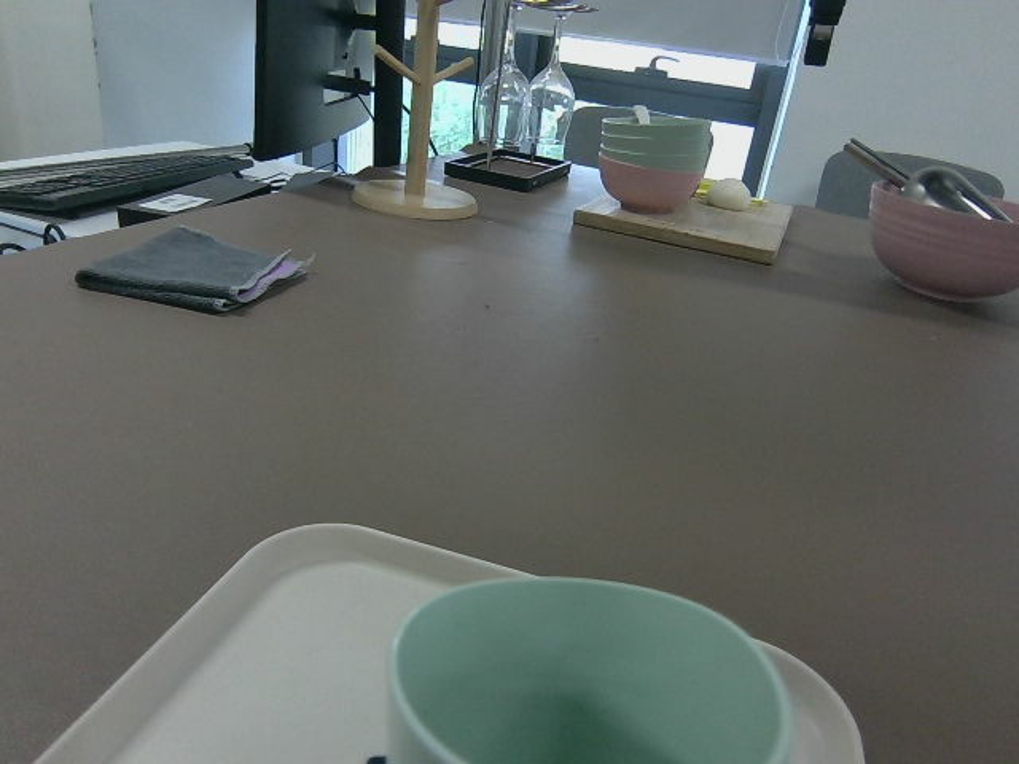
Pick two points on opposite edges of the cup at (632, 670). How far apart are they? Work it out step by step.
True span ≈ 7.6 cm
Opposite edges: (390, 670), (774, 670)
Apparent span = 774 − 390 = 384 px
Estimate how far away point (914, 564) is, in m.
0.34
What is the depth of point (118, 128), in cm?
201.6
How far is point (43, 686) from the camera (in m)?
0.23
